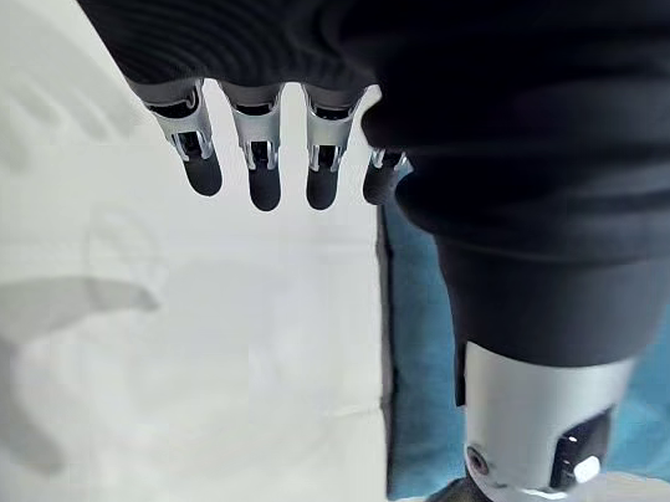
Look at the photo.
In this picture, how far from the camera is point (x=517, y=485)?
~7.7 centimetres
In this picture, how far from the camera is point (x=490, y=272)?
~6.8 centimetres
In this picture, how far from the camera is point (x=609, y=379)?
~6.7 centimetres
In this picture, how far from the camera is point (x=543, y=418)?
~7.2 centimetres
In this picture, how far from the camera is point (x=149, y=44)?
~7.8 centimetres
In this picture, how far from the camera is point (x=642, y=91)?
~5.0 centimetres
